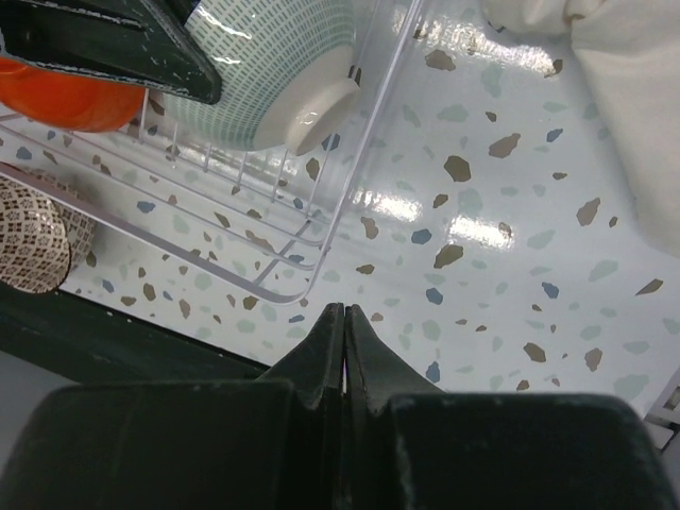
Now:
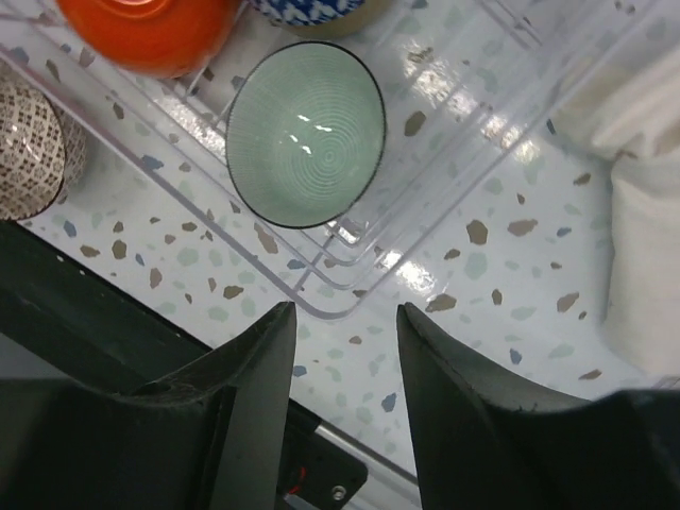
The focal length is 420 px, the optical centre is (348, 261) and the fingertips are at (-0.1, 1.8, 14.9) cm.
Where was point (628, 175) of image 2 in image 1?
[587, 42]
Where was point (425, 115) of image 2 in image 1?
[359, 67]
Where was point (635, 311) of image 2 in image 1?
[661, 196]
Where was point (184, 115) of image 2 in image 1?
[156, 155]
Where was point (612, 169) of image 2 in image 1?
[572, 43]
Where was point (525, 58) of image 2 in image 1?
out of view
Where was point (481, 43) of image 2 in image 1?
out of view
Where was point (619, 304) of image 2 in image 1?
[641, 195]
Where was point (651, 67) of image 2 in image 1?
out of view
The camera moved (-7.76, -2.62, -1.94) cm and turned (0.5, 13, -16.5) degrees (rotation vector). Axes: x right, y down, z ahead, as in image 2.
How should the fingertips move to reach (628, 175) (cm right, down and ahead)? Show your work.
Match in image 1: (587, 42)
Lens distortion: small
With the camera's turn undone = (587, 42) rotated by (-0.5, -13, 16.5) degrees = (518, 125)
Parallax in x = 518 − 628 = -110 px
Pixels from centre = 518 − 348 = 170 px
Depth = (focal length × move right − pixels from centre × move ahead) ÷ parallax = (420 × (-7.76) − 170 × (-1.94)) ÷ (-110) = (-3259.2 − (-329.8)) ÷ (-110) = -2929.4 ÷ (-110) = 26.6 cm
Right of the camera ≈ 18.0 cm
Down from the camera ≈ -5.5 cm
Offset = (right, down, depth) − fingertips = (18.0, -5.5, 26.6) − (-0.1, 1.8, 14.9) = (18.1, -7.3, 11.7) cm
Between the fingers? no
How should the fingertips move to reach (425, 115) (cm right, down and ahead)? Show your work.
Match in image 1: (359, 67)
Lens distortion: small
With the camera's turn undone = (359, 67) rotated by (-0.5, -13, 16.5) degrees = (319, 68)
Parallax in x = 319 − 425 = -106 px
Pixels from centre = 319 − 348 = -29 px
Depth = (focal length × move right − pixels from centre × move ahead) ÷ parallax = (420 × (-7.76) − (-29) × (-1.94)) ÷ (-106) = (-3259.2 − 56.26) ÷ (-106) = -3315.46 ÷ (-106) = 31.3 cm
Right of the camera = (x − centre x) × depth ÷ focal length = (425 − 348) × 31.3 ÷ 420 = 5.7 cm
Down from the camera = (y − centre y) × depth ÷ focal length = (115 − 261) × 31.3 ÷ 420 = -10.9 cm
Offset = (right, down, depth) − fingertips = (5.7, -10.9, 31.3) − (-0.1, 1.8, 14.9) = (5.8, -12.7, 16.4) cm
Between the fingers? no
